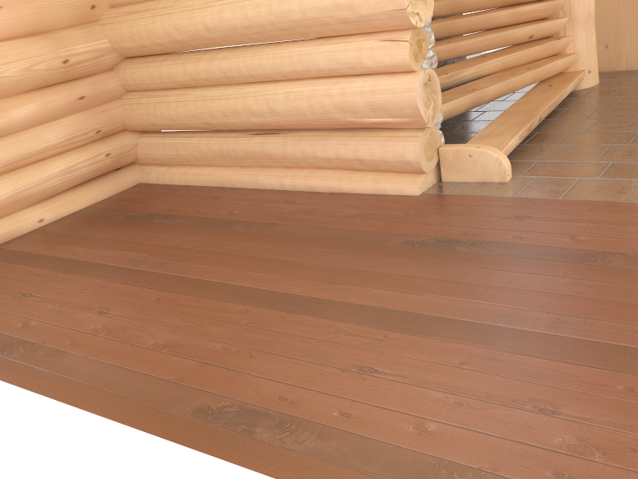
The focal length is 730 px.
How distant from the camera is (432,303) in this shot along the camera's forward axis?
3.78 metres

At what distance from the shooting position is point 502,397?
2.93m

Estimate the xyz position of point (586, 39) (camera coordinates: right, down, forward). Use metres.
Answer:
(2.75, -2.05, 7.69)

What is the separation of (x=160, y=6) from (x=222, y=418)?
169 inches

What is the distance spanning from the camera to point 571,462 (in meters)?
2.52

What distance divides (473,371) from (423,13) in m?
2.90

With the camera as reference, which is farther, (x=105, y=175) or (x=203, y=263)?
(x=105, y=175)

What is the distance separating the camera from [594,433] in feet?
8.69

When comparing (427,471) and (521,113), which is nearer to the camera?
(427,471)

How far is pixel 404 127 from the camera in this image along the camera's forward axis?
214 inches

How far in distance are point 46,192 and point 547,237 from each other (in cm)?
423

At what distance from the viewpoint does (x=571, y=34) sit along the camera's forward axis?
25.0 feet

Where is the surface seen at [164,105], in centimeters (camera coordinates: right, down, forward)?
(-141, -122, 661)

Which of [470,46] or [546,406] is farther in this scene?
[470,46]

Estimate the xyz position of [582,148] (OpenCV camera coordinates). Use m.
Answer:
(2.07, -0.71, 5.85)

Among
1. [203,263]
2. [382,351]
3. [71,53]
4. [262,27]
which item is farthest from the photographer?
[71,53]

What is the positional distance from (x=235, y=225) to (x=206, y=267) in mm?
771

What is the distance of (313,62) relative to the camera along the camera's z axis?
18.2 ft

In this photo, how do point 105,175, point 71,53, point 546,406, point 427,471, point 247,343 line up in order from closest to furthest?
point 427,471 → point 546,406 → point 247,343 → point 71,53 → point 105,175

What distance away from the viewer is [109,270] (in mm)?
4981

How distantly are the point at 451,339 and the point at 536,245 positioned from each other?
1139mm

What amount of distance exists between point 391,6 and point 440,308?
229 cm

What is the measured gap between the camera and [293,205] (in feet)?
18.7
